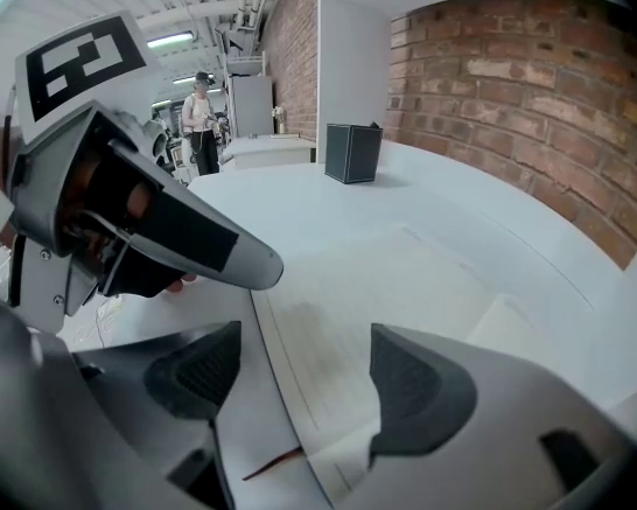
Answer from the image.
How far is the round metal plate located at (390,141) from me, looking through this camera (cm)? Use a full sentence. I can't answer that: there isn't a round metal plate in the photo.
How much distance separates the camera from the spot at pixel (330,215) (cm)? Use a full sentence. The spot at pixel (330,215) lies at roughly 25.0 centimeters from the camera.
Is a notebook in the frame? yes
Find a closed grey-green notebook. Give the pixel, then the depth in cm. I can't tell, because I don't see any closed grey-green notebook.
